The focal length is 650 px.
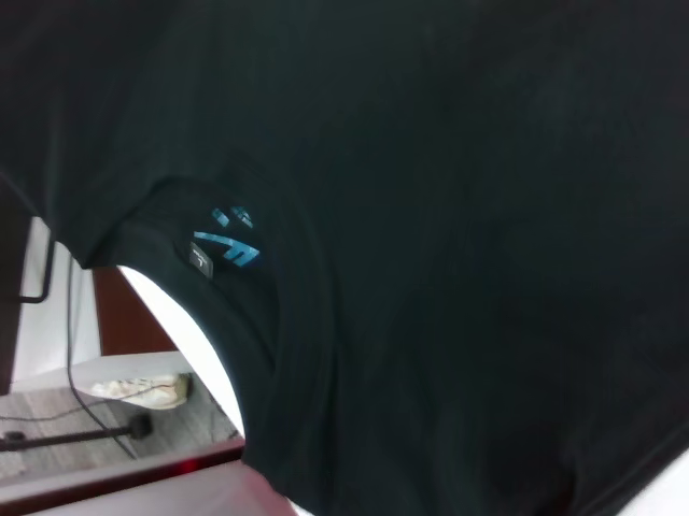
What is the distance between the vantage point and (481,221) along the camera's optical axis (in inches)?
9.60

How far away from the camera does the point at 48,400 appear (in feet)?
4.234

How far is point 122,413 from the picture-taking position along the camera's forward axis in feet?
3.869

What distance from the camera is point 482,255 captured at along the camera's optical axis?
0.242 meters

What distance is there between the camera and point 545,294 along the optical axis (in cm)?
23.3

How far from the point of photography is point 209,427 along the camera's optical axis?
105.6 centimetres

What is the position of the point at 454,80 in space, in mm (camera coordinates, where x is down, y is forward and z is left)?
(-70, 256, -41)

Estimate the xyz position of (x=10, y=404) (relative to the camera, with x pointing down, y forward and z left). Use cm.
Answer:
(30.0, 135.6, 70.2)

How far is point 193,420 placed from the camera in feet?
3.535

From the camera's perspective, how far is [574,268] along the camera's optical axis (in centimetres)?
22.9

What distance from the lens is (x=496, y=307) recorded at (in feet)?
0.784
